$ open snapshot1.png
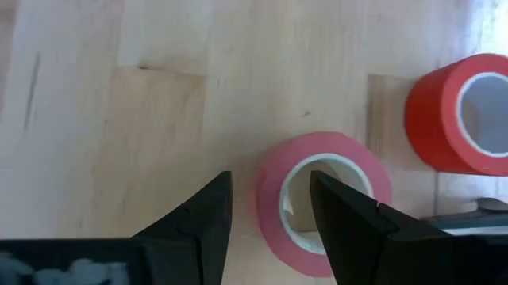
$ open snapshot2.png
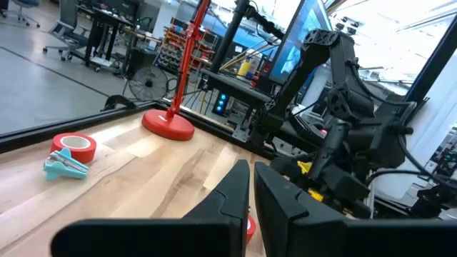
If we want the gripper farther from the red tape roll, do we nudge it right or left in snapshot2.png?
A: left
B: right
B: right

